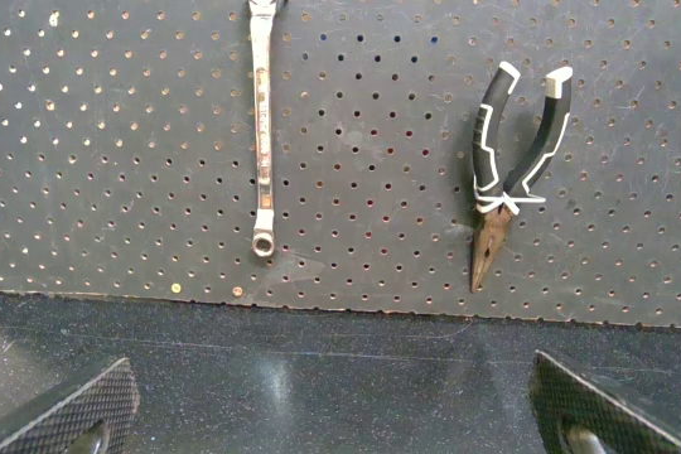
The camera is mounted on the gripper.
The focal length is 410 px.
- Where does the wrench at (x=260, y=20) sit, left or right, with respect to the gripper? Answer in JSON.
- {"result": "left"}
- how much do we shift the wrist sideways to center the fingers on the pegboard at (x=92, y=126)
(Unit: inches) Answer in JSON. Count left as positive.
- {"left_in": 7.6}
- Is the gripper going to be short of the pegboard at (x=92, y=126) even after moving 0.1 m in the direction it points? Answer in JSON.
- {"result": true}
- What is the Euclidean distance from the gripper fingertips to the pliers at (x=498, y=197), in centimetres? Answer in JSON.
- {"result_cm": 23.2}
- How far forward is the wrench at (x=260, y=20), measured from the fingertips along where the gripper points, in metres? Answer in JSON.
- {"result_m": 0.240}
